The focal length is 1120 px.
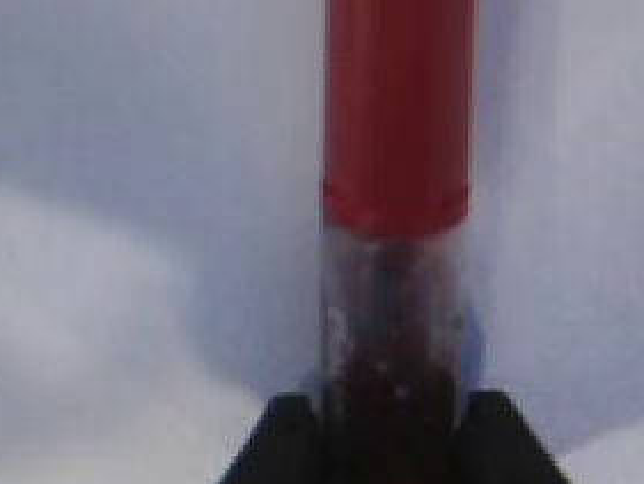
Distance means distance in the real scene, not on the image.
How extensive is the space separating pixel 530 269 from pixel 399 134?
0.086ft

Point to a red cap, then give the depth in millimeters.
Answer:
(397, 141), 97 millimeters

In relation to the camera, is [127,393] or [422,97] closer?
[422,97]

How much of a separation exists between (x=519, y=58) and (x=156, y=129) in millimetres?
36

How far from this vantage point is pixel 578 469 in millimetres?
125

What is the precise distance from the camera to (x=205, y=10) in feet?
0.347

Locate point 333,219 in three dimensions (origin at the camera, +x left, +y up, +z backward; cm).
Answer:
(-0.1, 0.2, -10.3)

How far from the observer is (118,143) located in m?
0.113

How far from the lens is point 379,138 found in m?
0.097

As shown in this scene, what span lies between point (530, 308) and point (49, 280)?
0.051 m

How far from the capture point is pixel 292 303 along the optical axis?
0.119 meters

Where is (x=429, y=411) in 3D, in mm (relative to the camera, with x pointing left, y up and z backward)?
(-10, -16, -109)

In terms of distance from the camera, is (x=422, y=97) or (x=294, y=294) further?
(x=294, y=294)

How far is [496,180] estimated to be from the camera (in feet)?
0.361

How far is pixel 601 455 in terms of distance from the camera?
123 mm

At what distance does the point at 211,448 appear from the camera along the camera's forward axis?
12.9 centimetres

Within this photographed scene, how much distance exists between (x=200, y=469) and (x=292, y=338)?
2.1 cm

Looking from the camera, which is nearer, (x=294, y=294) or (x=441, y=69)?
(x=441, y=69)
